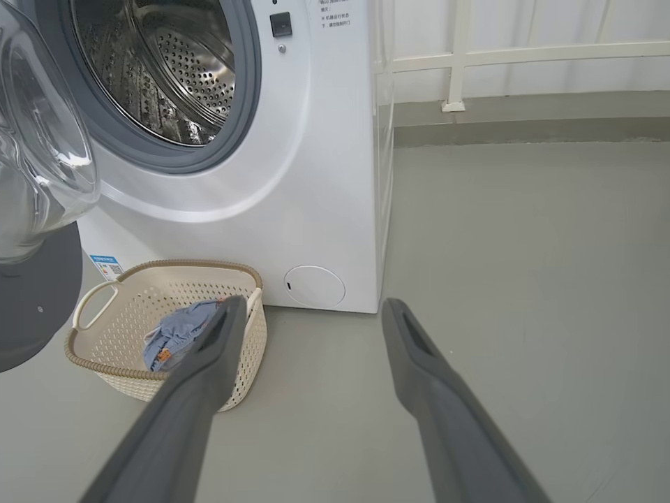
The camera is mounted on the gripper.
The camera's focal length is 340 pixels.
[request] Would the basket be more than 40 cm from the camera in this shot? Answer yes or no.
[reply] Yes
[request] Who's closer to the camera, the point at x=346, y=475 or the point at x=8, y=356?
[reply] The point at x=8, y=356
